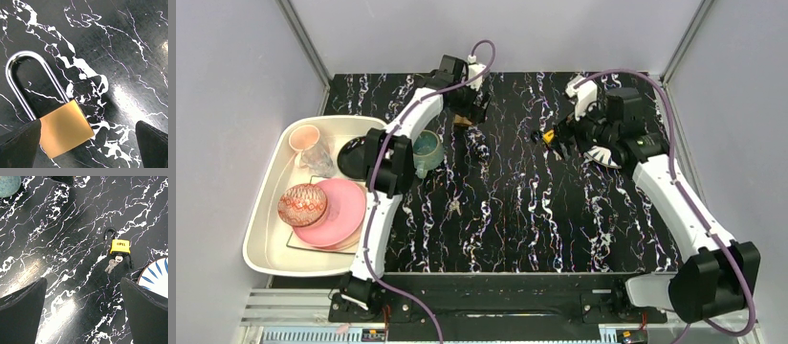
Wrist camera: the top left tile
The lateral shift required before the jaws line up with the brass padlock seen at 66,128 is 23 mm to the left.
